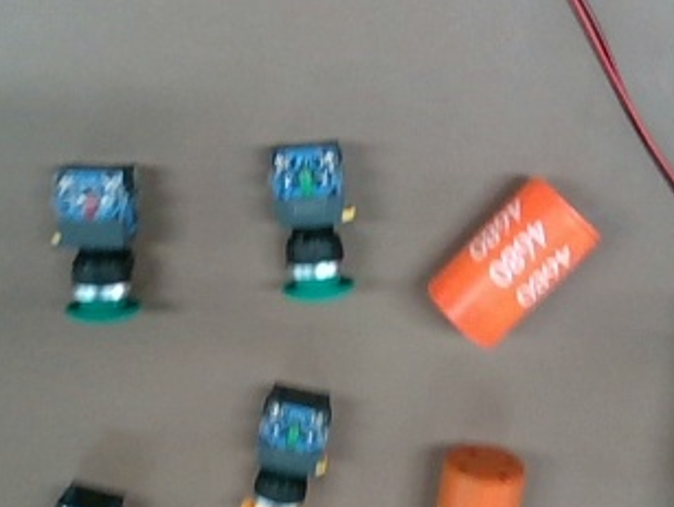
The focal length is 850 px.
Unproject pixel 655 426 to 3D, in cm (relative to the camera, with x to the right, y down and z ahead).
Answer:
(18.3, 10.0, 47.5)

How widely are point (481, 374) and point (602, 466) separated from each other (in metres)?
0.093

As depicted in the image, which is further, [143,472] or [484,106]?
[143,472]

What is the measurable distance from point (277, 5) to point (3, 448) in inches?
11.42

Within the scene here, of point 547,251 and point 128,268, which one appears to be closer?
point 547,251

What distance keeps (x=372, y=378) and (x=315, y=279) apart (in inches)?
3.04

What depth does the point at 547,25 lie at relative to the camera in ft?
1.377

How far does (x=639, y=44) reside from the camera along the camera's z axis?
42.1 centimetres

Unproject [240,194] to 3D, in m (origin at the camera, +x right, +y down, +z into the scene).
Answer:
(-0.050, -0.030, 0.447)

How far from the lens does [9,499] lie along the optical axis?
49.6 centimetres

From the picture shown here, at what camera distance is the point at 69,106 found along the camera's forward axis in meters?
0.437

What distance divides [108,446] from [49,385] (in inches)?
1.90

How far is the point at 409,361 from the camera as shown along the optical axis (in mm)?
470

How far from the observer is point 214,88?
1.421 ft

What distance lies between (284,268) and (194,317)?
57mm

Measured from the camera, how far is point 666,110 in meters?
0.429

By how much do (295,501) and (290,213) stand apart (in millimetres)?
160

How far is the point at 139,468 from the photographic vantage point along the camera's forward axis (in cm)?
49.0

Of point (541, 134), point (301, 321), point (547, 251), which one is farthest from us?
point (301, 321)

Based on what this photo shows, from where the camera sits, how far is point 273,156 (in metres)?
0.420

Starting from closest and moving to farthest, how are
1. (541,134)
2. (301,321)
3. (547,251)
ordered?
1. (547,251)
2. (541,134)
3. (301,321)

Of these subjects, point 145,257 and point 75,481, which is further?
point 75,481

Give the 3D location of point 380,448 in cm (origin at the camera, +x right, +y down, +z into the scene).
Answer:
(2.5, 11.2, 48.4)
